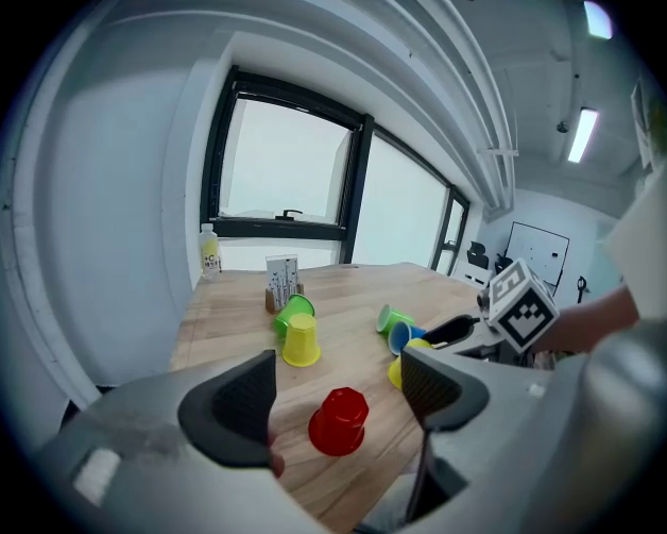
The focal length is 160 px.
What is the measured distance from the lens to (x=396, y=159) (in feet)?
3.973

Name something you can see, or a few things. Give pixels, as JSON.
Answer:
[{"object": "upside-down red plastic cup", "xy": [338, 423]}]

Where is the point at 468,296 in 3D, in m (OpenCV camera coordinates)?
(0.700, 0.150, 0.676)

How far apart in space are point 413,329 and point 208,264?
0.647 metres

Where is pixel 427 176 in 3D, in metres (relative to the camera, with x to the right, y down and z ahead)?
(1.047, -1.022, 1.505)

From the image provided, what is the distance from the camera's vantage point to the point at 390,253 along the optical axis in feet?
4.996

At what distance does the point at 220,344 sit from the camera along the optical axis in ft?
0.863

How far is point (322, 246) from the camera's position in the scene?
112.6 centimetres

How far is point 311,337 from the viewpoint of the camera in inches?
10.14

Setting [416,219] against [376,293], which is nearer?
[376,293]

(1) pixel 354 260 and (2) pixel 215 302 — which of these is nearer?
(2) pixel 215 302

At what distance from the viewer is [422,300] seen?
57.7 centimetres

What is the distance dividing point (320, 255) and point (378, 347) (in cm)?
88.0

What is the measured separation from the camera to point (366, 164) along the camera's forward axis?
100.2 cm

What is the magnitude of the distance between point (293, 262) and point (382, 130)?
129.4cm

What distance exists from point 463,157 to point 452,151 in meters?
0.311

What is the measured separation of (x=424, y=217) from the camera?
167.6 cm
